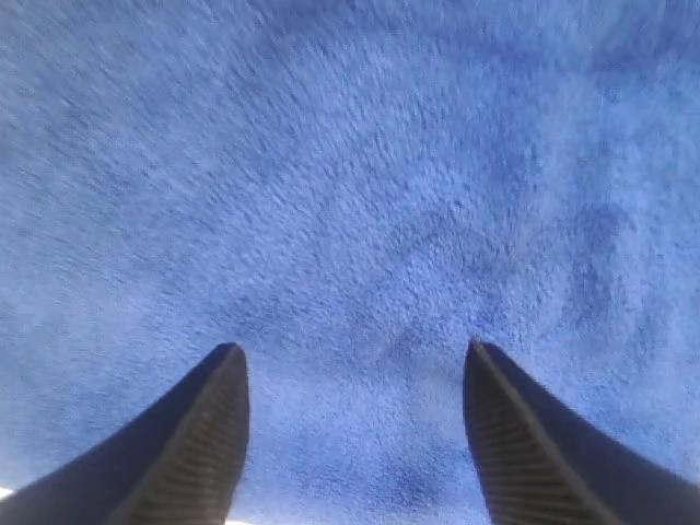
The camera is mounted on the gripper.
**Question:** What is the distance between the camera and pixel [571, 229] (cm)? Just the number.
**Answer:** 13.5

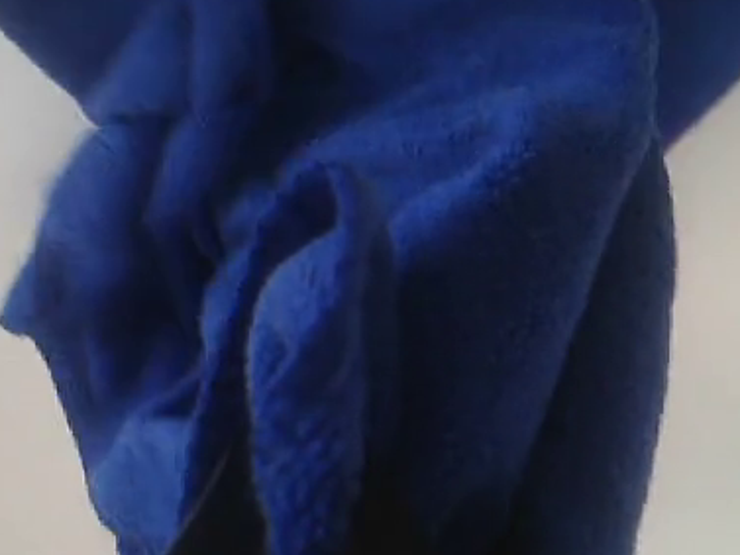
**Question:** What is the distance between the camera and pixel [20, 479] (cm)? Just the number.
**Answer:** 38.0

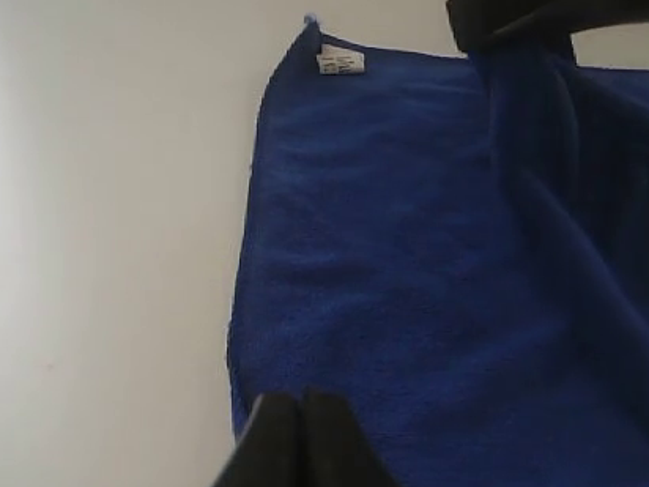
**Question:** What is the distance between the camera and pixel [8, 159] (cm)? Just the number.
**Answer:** 35.0

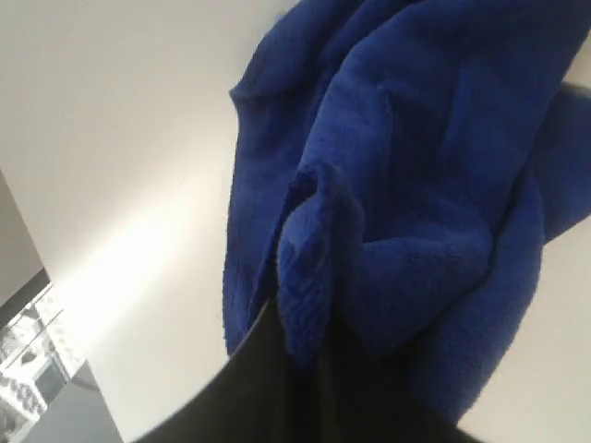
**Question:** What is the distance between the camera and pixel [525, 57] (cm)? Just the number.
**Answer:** 20.9

